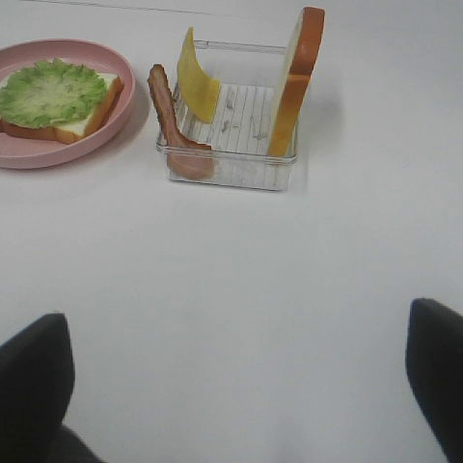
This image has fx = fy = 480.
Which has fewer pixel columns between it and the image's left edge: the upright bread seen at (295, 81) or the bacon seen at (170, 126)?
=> The bacon
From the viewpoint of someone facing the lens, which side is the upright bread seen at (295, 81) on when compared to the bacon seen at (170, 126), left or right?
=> Left
